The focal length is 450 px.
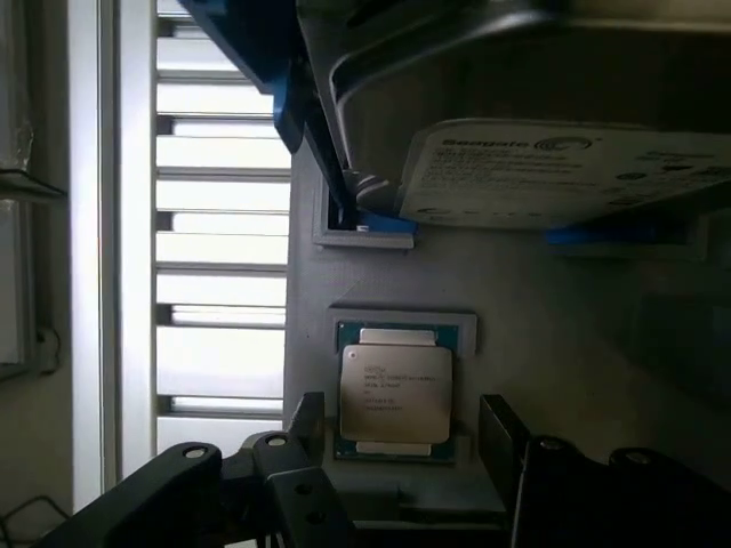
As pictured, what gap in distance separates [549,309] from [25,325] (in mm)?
1100

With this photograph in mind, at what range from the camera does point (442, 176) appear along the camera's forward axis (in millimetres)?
92

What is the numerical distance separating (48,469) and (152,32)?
122.9 centimetres

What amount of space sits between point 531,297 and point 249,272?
4.60 inches

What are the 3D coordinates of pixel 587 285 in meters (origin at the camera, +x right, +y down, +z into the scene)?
(0.090, 0.003, 0.180)

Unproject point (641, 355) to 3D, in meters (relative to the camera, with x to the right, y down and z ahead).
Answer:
(0.112, 0.031, 0.180)

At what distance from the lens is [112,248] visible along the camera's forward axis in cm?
19.3

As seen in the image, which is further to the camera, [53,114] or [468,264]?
[53,114]

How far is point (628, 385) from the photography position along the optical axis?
0.181 metres

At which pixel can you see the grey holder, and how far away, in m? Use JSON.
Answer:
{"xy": [467, 331], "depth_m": 0.172}

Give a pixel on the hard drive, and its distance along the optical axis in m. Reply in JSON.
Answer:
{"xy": [571, 170], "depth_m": 0.082}

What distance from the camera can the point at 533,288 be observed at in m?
0.180

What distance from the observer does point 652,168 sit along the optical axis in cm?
7.8

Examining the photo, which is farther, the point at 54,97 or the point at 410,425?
the point at 54,97

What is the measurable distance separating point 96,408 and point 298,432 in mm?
125

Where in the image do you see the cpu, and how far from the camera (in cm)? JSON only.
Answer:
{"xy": [395, 393], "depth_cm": 17.0}

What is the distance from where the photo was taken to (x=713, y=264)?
0.581 ft

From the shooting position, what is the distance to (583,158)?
0.074 m

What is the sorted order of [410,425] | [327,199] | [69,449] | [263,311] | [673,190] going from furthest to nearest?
[69,449], [263,311], [410,425], [327,199], [673,190]

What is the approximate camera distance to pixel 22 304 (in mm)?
933
